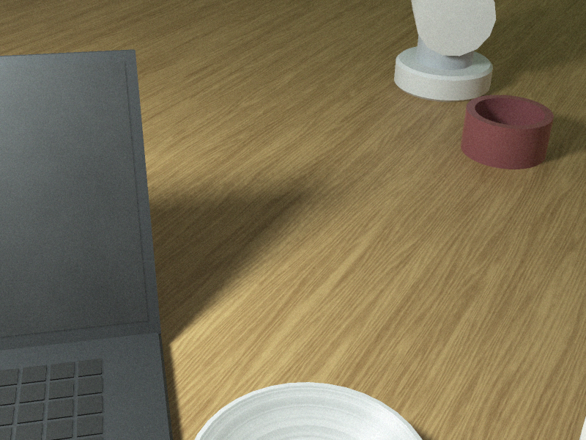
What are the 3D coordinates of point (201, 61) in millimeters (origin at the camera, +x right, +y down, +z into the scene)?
(-131, -224, 1136)

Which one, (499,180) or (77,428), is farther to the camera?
(499,180)

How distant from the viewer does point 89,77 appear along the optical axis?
60.1 cm

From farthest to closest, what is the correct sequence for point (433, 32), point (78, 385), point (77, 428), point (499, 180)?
point (433, 32) → point (499, 180) → point (78, 385) → point (77, 428)

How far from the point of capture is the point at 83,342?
1.936ft

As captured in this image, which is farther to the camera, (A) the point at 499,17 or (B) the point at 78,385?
(A) the point at 499,17

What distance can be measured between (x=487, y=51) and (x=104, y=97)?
2.483 ft

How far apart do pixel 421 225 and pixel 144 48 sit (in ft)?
1.954

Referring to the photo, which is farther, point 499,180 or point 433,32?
point 433,32

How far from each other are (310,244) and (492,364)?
0.685 feet

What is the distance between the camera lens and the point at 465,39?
0.994 metres

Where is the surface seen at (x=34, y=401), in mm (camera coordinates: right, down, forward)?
(-174, 122, 537)

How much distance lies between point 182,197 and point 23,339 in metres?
0.259

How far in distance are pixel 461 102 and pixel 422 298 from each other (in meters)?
0.437

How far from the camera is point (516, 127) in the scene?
0.849 meters

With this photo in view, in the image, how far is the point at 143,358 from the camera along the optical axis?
577 mm

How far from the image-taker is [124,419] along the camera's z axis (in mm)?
526

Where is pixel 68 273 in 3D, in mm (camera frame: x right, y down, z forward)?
(-166, 40, 592)

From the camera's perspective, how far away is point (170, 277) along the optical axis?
68.4cm

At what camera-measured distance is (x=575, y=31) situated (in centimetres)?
129.7

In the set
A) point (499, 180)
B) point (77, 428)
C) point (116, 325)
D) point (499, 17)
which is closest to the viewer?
point (77, 428)

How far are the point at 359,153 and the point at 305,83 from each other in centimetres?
21.7

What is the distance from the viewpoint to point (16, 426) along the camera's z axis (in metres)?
0.518
